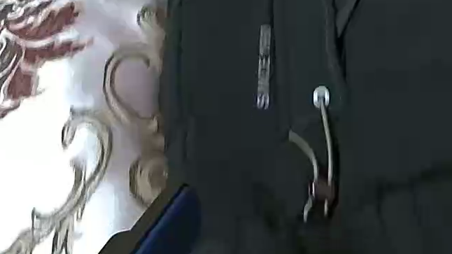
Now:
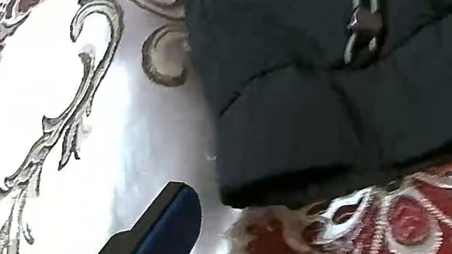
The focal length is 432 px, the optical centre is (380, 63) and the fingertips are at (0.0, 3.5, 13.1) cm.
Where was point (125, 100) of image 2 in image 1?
[113, 216]
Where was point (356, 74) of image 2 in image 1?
[310, 232]
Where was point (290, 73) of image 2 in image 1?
[255, 223]
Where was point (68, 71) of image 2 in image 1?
[60, 176]
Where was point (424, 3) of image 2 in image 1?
[370, 181]
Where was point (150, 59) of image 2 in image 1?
[136, 183]
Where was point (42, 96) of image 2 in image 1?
[32, 192]
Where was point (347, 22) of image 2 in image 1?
[306, 187]
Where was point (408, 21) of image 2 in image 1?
[356, 196]
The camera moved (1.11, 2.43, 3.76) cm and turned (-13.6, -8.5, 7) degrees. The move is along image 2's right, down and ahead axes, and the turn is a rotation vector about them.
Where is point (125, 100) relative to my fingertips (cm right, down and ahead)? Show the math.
Same point in image 1: (113, 216)
Lens distortion: too large to triangulate
Depth ≈ 13.7 cm
Right of the camera ≈ -9.3 cm
Down from the camera ≈ 1.3 cm
From the fingertips = (right, down, depth) - fingertips = (-9.3, 1.3, 13.7) - (0.0, 3.5, 13.1) = (-9.3, -2.2, 0.6) cm
Between the fingers? no
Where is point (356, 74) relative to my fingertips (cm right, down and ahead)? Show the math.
Same point in image 1: (310, 232)
Lens distortion: too large to triangulate
Depth ≈ 13.8 cm
Right of the camera = (x - centre x) · depth / focal length = (356 - 380) · 13.8 / 432 = -0.8 cm
Down from the camera = (y - centre y) · depth / focal length = (74 - 63) · 13.8 / 432 = 0.4 cm
From the fingertips = (right, down, depth) - fingertips = (-0.8, 0.4, 13.8) - (0.0, 3.5, 13.1) = (-0.8, -3.1, 0.7) cm
Between the fingers? no
